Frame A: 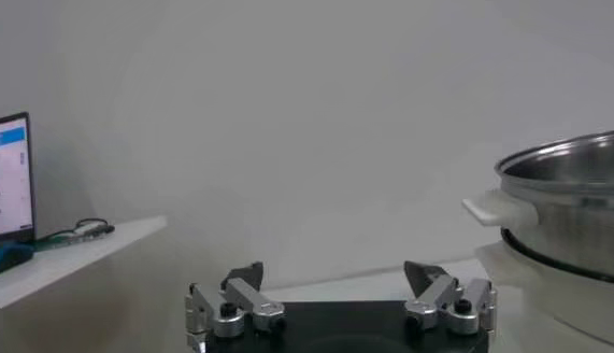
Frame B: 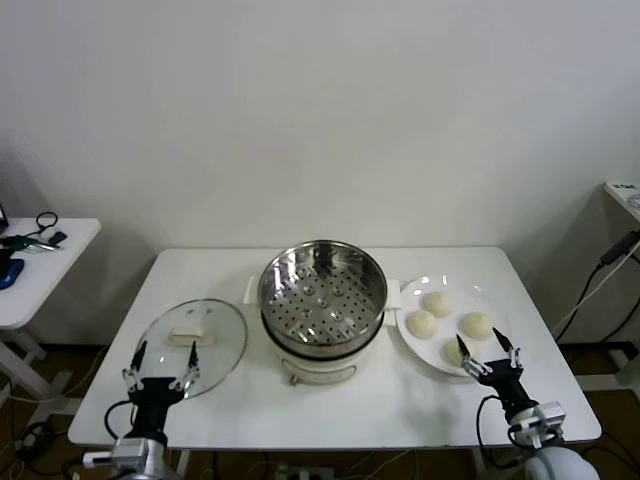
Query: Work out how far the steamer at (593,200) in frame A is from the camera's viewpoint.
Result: Roughly 24.4 cm.
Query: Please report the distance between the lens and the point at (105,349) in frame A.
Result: Roughly 82.6 cm.
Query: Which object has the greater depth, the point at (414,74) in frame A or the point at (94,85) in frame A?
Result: The point at (94,85) in frame A.
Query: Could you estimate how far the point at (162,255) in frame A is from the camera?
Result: Roughly 77.1 cm.
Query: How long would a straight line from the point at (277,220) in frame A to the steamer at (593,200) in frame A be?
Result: Roughly 54.9 cm.
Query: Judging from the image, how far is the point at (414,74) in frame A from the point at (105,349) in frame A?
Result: Roughly 91.1 cm.
